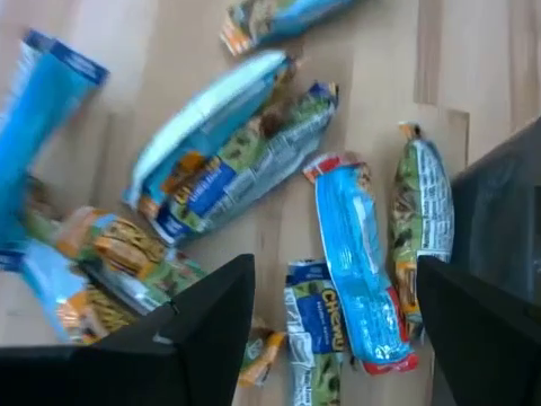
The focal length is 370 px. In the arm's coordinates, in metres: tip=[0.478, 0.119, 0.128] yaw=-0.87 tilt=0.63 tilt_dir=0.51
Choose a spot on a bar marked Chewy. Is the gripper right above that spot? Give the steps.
Bar marked Chewy: at (311, 327)
Going straight down, the gripper lands at: (299, 286)
Gap right in the picture ≈ 0.007 m
Gap up in the picture ≈ -0.021 m
Picture right, in the arm's axes = (cos(yaw), sin(yaw)) = (cos(-0.87), sin(-0.87)) = (0.645, -0.764)
Picture up, in the arm's axes = (-sin(yaw), cos(yaw)) = (0.764, 0.645)
Move = gap right × picture right + gap up × picture up = 0.007 × (0.645, -0.764) + (-0.021) × (0.764, 0.645) = (-0.012, -0.019) m
Target = tip + move = (0.478, 0.119) + (-0.012, -0.019) = (0.466, 0.100) m
Distance to move = √((-0.012)² + (-0.019)²) = 0.022 m
Lined up (within 0.02 m)? 0.022 ≥ 0.02, so no
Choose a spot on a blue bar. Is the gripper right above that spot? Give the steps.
Blue bar: at (354, 254)
Going straight down, the gripper lands at: (299, 286)
Gap right in the picture ≈ 0.030 m
Gap up in the picture ≈ 0.017 m
Picture right, in the arm's axes = (cos(yaw), sin(yaw)) = (cos(-0.87), sin(-0.87)) = (0.645, -0.764)
Picture up, in the arm's axes = (-sin(yaw), cos(yaw)) = (0.764, 0.645)
Move = gap right × picture right + gap up × picture up = 0.030 × (0.645, -0.764) + 0.017 × (0.764, 0.645) = (0.032, -0.012) m
Target = tip + move = (0.478, 0.119) + (0.032, -0.012) = (0.510, 0.107) m
Distance to move = √(0.032² + (-0.012)²) = 0.034 m
Lined up (within 0.02 m)? 0.034 ≥ 0.02, so no
